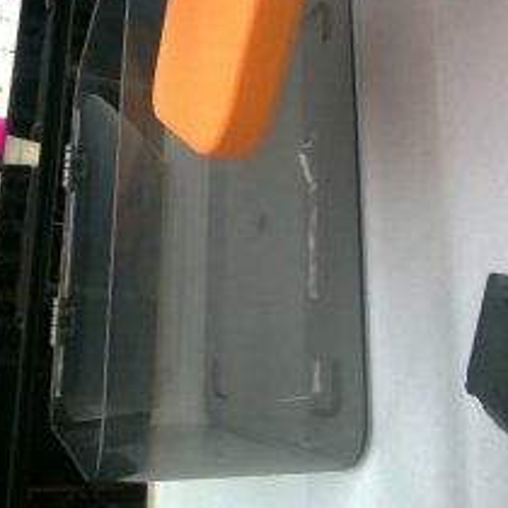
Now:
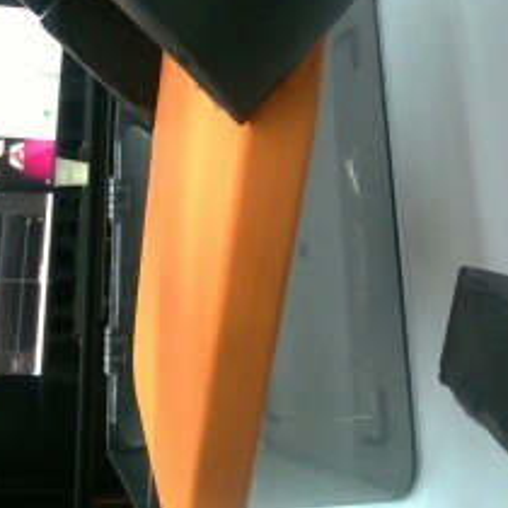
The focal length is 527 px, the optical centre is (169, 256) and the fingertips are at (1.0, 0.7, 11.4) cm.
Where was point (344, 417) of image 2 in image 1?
[296, 393]
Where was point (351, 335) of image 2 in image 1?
[309, 307]
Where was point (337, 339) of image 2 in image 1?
[294, 312]
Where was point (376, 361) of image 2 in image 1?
[329, 334]
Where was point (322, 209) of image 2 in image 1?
[282, 189]
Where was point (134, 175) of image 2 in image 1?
[93, 145]
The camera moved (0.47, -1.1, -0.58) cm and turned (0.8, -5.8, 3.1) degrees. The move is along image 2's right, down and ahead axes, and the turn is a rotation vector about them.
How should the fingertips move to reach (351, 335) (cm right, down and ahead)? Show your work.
In image 1: (309, 307)
Lens distortion: small
With the camera's turn undone = (309, 307) rotated by (-0.8, 5.8, -3.1) degrees = (371, 307)
Disparity in y = 307 - 335 = -28 px
Pixels from centre = 307 - 256 = 51 px
Depth = (focal length × move down - pixels from centre × move ahead) / disparity = (527 × (-1.1) - 51 × (-0.58)) / (-28) = (-579.7 - (-29.58)) / (-28) = -550.12 / (-28) = 19.6 cm
Right of the camera = (x - centre x) × depth / focal length = (351 - 169) × 19.6 / 527 = 6.8 cm
Down from the camera = (y - centre y) × depth / focal length = (335 - 256) × 19.6 / 527 = 2.9 cm
From the fingertips = (right, down, depth) - fingertips = (6.8, 2.9, 19.6) - (1.0, 0.7, 11.4) = (5.8, 2.2, 8.2) cm
Between the fingers? no
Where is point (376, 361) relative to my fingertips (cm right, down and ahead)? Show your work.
In image 1: (329, 334)
Lens distortion: small
With the camera's turn undone = (329, 334) rotated by (-0.8, 5.8, -3.1) degrees = (394, 334)
Disparity in y = 334 - 361 = -27 px
Pixels from centre = 334 - 256 = 78 px
Depth = (focal length × move down - pixels from centre × move ahead) / disparity = (527 × (-1.1) - 78 × (-0.58)) / (-27) = (-579.7 - (-45.24)) / (-27) = -534.46 / (-27) = 19.8 cm
Right of the camera = (x - centre x) × depth / focal length = (376 - 169) × 19.8 / 527 = 7.8 cm
Down from the camera = (y - centre y) × depth / focal length = (361 - 256) × 19.8 / 527 = 3.9 cm
From the fingertips = (right, down, depth) - fingertips = (7.8, 3.9, 19.8) - (1.0, 0.7, 11.4) = (6.8, 3.2, 8.4) cm
Between the fingers? no
